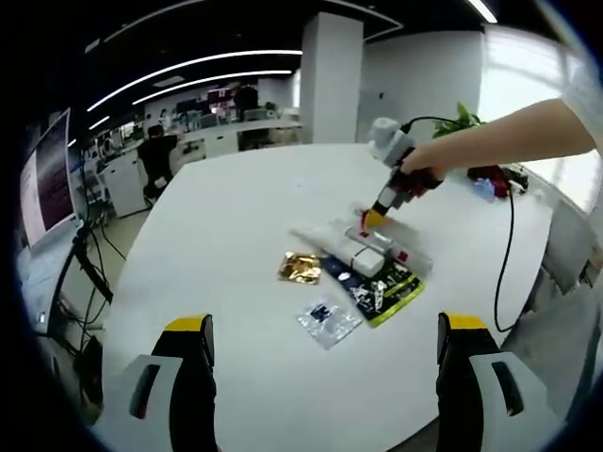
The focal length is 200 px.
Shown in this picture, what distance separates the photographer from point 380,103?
2673mm

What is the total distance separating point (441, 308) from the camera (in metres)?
0.247

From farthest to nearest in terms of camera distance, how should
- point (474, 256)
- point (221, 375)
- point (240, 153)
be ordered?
point (240, 153) > point (474, 256) > point (221, 375)

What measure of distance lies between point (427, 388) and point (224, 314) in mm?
278

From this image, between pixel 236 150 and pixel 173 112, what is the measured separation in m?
3.936

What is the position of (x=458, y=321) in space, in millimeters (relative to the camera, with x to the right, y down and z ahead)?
(75, 49, 82)

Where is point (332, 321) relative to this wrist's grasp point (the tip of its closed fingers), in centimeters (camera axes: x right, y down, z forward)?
(1.7, 6.4, 11.2)

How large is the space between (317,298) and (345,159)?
2.312 feet

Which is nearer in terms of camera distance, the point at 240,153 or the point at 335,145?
the point at 240,153

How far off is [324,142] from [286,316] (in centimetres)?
287.7

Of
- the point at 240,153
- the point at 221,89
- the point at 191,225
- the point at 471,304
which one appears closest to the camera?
the point at 471,304

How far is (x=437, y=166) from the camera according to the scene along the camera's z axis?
0.847 feet

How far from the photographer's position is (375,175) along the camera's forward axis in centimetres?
67.8

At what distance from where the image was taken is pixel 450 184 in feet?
2.328

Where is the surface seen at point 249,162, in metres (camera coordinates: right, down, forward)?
(-0.306, -0.297, 0.779)

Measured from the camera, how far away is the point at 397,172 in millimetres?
293

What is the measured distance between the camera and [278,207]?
46.8cm

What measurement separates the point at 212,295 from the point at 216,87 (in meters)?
5.831

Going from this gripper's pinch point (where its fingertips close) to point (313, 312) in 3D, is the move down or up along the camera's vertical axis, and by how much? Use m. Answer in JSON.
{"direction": "down", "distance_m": 0.055}

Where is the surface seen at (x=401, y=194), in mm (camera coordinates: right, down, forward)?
(135, -62, 310)

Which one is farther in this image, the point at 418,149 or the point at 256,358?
the point at 418,149

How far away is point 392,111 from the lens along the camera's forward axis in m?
2.541

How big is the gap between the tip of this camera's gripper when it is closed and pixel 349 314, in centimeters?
14.0

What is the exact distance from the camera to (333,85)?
2203mm

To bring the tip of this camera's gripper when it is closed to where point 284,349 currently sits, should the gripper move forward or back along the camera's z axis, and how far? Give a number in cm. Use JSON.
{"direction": "forward", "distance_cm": 7.9}

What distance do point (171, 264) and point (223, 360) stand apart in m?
0.220

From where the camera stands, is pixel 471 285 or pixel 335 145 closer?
pixel 471 285
